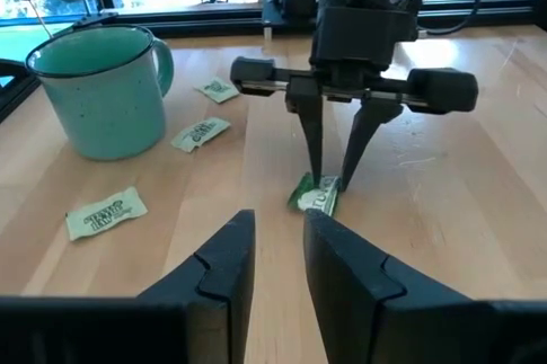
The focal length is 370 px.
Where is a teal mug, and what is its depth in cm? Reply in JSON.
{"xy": [103, 88], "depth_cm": 30.0}
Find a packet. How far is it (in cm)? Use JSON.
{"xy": [319, 196], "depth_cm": 29.2}
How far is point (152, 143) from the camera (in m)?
0.363
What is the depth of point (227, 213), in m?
0.288
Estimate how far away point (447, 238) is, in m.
0.256
